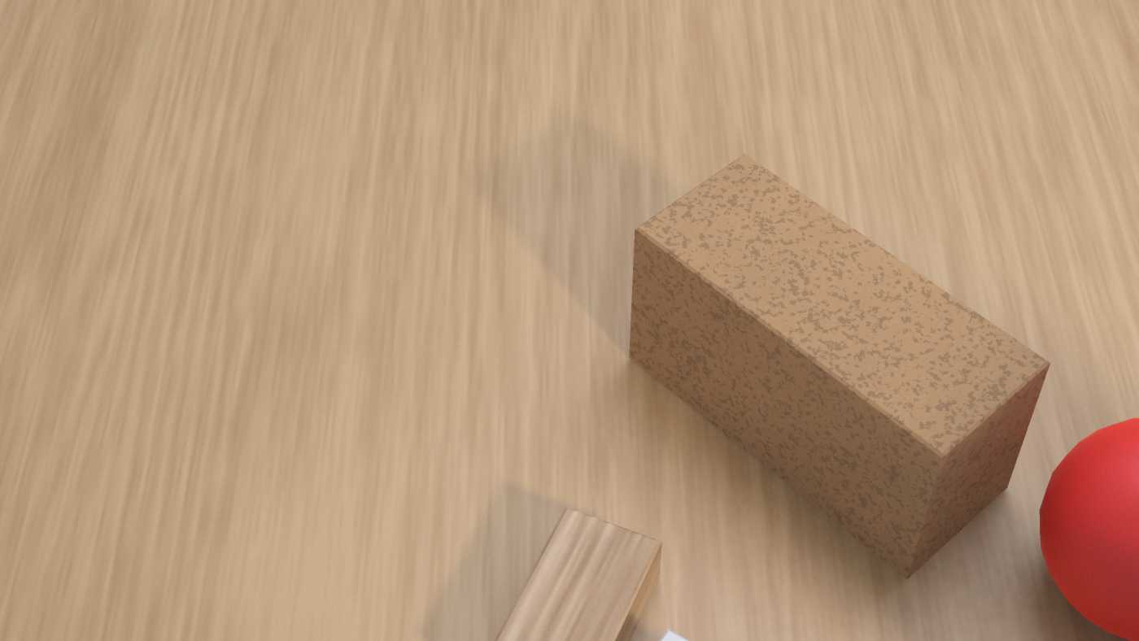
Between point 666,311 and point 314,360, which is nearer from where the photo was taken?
point 666,311

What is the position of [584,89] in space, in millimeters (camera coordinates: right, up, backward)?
(6, 86, -610)

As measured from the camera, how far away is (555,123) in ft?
1.96

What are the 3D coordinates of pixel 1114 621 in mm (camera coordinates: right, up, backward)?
(143, -79, -433)

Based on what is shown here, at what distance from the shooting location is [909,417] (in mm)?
433

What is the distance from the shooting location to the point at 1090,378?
1.704 ft

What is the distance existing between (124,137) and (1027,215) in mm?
321

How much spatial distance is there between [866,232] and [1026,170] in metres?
0.07

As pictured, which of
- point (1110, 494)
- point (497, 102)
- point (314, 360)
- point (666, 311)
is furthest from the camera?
point (497, 102)

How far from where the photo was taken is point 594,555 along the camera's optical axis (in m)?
0.45

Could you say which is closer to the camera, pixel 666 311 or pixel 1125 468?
pixel 1125 468

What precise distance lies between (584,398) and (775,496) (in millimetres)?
68

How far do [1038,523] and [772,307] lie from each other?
106mm

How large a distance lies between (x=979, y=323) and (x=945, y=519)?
0.06 m

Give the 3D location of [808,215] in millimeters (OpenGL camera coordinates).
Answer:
(70, 31, -483)

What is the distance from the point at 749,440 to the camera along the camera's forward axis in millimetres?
495

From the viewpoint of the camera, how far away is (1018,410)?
451mm

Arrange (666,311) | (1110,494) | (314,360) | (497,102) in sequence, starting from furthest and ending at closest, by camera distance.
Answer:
(497,102) → (314,360) → (666,311) → (1110,494)

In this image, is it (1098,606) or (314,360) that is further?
(314,360)

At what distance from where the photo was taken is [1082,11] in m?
0.64

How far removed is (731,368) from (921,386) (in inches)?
2.43

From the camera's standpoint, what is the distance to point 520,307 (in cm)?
53.9

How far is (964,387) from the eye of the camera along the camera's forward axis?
0.44 meters
